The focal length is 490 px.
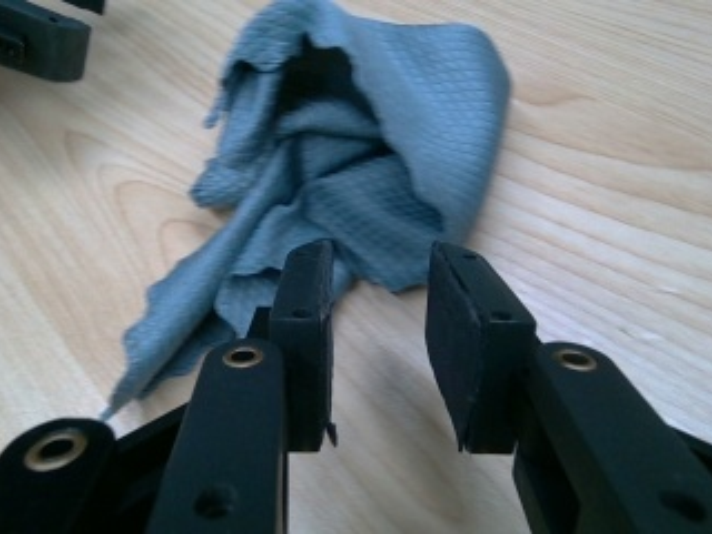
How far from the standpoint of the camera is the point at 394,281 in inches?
5.28

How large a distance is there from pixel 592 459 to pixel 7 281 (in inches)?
7.04

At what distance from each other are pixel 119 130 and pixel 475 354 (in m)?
0.178

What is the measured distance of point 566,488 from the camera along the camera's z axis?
0.065m

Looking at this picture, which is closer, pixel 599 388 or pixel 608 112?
pixel 599 388

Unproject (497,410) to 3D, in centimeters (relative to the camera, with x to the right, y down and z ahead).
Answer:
(2.2, 2.2, 7.6)

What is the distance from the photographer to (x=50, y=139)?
7.70 inches

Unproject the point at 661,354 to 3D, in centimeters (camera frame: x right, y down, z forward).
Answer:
(7.4, 2.1, 11.9)

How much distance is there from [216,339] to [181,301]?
0.045ft

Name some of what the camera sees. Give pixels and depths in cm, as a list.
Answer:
- cloth (361,156): 15.1 cm

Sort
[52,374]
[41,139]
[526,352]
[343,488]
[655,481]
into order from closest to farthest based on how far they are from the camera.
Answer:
1. [655,481]
2. [526,352]
3. [343,488]
4. [52,374]
5. [41,139]

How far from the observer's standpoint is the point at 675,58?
172 millimetres

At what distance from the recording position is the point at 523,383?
73 millimetres

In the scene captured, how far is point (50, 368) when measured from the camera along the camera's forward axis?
13.9 centimetres

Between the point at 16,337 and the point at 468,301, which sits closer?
the point at 468,301

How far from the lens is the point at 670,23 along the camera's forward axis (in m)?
0.182

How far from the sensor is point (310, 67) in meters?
0.145

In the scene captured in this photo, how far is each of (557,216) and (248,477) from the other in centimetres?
12.3
